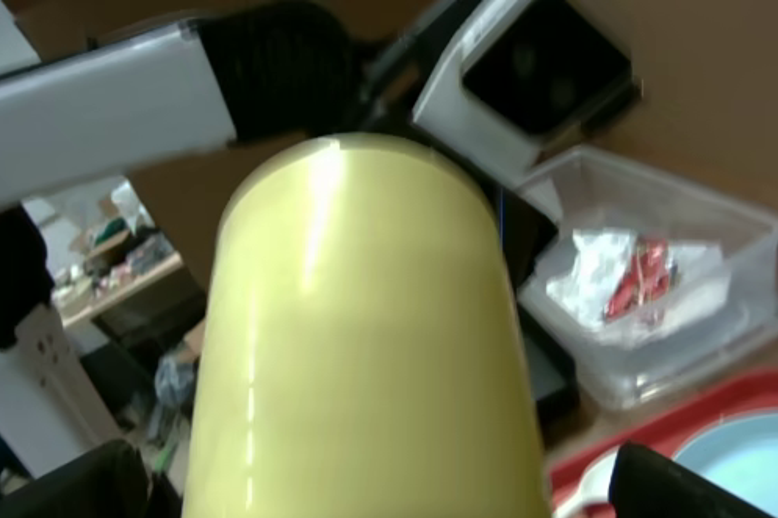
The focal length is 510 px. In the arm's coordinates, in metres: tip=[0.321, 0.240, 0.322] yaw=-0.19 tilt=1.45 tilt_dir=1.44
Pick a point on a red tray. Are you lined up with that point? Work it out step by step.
Red tray: pixel (767, 388)
Spot straight below the gripper: (374, 467)
Gap right in the picture ≈ 0.194 m
Gap up in the picture ≈ 0.236 m
Picture right, in the arm's axes = (cos(yaw), sin(yaw)) = (cos(-0.19), sin(-0.19)) = (0.982, -0.189)
Picture up, in the arm's axes = (-sin(yaw), cos(yaw)) = (0.189, 0.982)
Move = gap right * picture right + gap up * picture up = 0.194 * (0.982, -0.189) + 0.236 * (0.189, 0.982) = (0.235, 0.195) m
Target = tip + move = (0.321, 0.240) + (0.235, 0.195) = (0.556, 0.435) m
Distance to move = sqrt(0.235^2 + 0.195^2) = 0.305 m
Lined up (within 0.02 m)? 0.305 >= 0.02, so no
